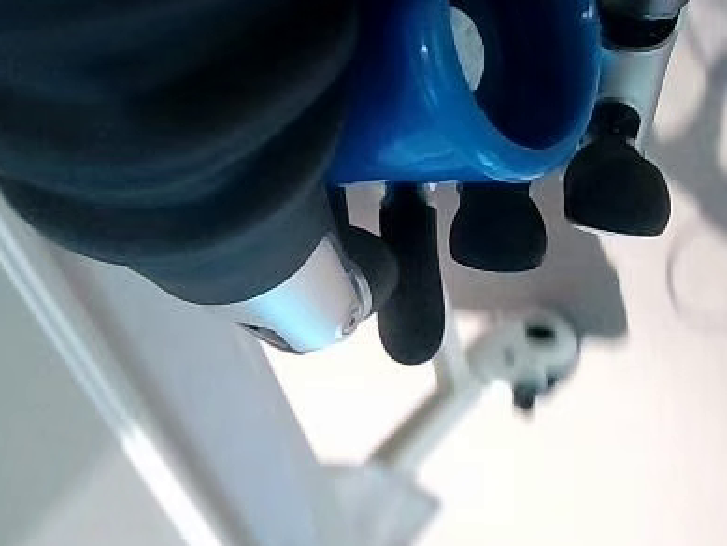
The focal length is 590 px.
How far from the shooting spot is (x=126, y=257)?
0.222 ft

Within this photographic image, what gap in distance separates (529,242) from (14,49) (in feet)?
0.389

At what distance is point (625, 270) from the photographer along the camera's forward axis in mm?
621

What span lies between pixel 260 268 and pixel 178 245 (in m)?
0.013

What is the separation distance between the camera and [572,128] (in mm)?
77

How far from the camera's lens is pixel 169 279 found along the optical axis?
7.3 centimetres

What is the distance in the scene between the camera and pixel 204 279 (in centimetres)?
7.4

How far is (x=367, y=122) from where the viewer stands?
73 mm

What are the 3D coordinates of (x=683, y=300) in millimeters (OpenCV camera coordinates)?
(341, 28, 600)

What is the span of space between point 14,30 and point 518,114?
60mm

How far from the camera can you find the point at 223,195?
62mm

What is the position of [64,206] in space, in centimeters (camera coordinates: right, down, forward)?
(-3.0, -0.7, 6.4)

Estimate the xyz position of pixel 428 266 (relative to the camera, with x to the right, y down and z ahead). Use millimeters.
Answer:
(16, -2, 143)

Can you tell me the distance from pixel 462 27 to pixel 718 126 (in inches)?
21.62

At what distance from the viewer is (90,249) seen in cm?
6.8

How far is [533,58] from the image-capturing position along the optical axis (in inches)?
3.20

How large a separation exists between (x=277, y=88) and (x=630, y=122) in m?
0.103
